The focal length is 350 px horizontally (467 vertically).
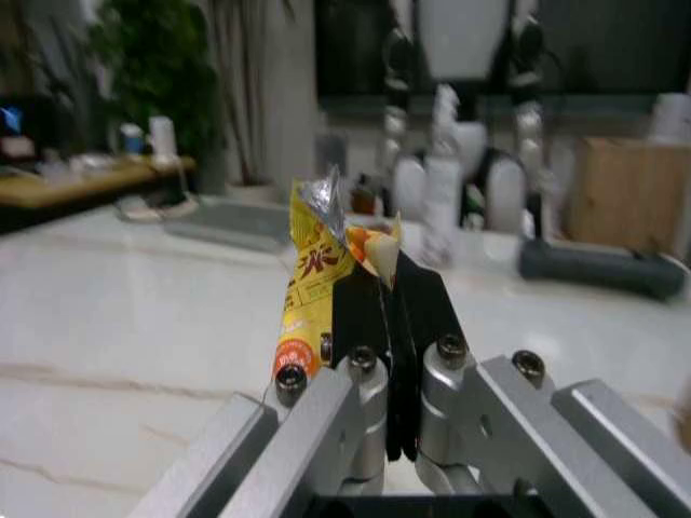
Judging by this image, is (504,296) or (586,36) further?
(586,36)

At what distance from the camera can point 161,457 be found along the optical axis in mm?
317

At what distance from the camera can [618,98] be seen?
1.706 m

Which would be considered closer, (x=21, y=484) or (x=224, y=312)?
(x=21, y=484)

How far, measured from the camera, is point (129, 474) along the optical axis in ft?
0.996

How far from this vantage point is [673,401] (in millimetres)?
356

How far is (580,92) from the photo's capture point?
1.769 m

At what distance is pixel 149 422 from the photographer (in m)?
0.352

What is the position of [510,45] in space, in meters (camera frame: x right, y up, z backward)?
(0.370, 0.358, -0.764)

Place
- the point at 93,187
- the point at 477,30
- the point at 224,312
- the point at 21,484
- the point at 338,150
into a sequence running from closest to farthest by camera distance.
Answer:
the point at 21,484, the point at 224,312, the point at 477,30, the point at 93,187, the point at 338,150

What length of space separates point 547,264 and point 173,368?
0.556m

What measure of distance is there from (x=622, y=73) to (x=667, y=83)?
18.0 cm

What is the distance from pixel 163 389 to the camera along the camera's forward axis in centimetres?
39.2

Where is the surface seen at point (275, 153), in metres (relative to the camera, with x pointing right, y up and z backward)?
(-0.537, 0.658, -2.831)

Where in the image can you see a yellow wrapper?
[308, 292]

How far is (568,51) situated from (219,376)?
2.064 m

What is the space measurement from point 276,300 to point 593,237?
1758 millimetres

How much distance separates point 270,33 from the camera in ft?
8.527
